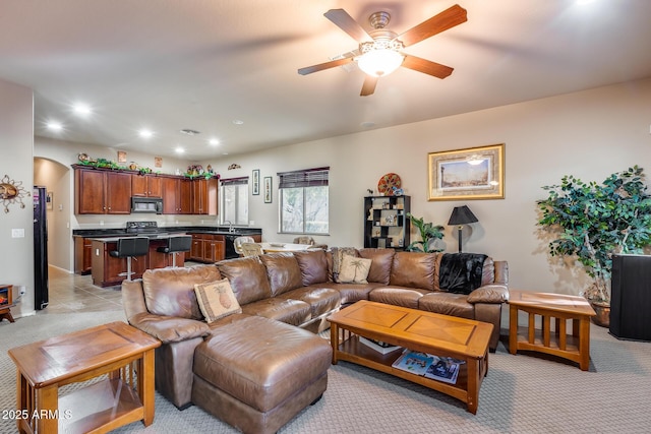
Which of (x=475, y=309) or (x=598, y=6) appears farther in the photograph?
(x=475, y=309)

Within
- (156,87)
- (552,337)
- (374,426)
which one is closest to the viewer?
(374,426)

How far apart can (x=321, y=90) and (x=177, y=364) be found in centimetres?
335

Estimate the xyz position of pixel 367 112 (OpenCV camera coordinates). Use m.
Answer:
(0.65, -1.62, 4.84)

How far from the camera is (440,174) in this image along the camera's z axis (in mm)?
5129

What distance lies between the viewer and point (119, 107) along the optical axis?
459 centimetres

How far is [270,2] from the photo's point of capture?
2.35 meters

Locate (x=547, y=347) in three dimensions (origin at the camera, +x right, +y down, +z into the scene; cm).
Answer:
(202, 118, 284)

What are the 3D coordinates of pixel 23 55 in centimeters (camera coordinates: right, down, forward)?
(-300, -161, 312)

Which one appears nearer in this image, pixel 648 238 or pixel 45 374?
pixel 45 374

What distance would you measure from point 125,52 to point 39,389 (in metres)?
2.95

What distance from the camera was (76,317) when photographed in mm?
3980

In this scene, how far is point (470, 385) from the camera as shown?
2.08m

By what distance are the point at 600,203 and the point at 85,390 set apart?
5165 millimetres

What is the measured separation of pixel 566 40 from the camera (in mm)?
2824

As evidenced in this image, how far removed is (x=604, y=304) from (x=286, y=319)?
12.3ft

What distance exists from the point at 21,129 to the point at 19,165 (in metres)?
0.45

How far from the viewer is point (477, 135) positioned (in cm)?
480

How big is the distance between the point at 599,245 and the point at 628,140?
1.34m

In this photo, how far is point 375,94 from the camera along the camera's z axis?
413cm

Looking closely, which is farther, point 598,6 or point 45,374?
point 598,6

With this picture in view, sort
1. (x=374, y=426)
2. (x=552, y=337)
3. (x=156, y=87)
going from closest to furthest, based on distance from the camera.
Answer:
(x=374, y=426), (x=552, y=337), (x=156, y=87)

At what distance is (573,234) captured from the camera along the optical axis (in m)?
3.88
